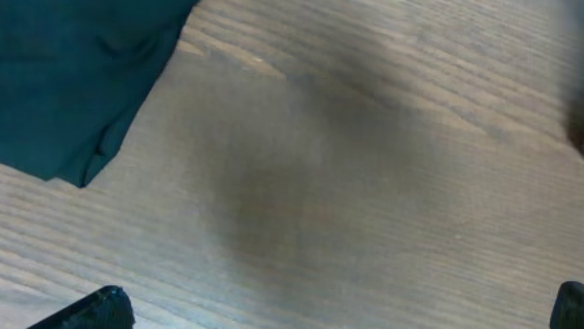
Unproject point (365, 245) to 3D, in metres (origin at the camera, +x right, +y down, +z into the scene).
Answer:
(0.050, 0.054, 0.299)

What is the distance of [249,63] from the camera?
32.9cm

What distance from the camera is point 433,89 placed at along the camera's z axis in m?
0.337

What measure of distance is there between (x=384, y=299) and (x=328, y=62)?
0.176m

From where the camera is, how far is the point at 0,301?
0.275m

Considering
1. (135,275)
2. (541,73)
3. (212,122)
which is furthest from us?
(541,73)

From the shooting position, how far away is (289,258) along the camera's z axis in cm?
29.3

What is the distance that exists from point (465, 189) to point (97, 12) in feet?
0.913

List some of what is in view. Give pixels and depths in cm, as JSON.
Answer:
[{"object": "black garment", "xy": [44, 14], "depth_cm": 28.4}]

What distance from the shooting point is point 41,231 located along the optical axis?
0.286 meters

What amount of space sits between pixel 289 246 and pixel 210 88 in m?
0.125

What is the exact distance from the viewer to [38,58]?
0.913 ft

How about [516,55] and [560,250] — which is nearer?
[560,250]

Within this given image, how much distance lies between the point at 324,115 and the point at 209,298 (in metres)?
0.146

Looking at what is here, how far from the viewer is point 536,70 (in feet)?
1.151

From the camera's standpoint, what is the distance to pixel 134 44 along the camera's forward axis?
0.988 feet

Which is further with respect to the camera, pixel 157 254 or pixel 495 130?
pixel 495 130

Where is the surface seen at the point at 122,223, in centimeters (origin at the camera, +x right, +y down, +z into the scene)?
(-10.6, 3.7, 29.2)
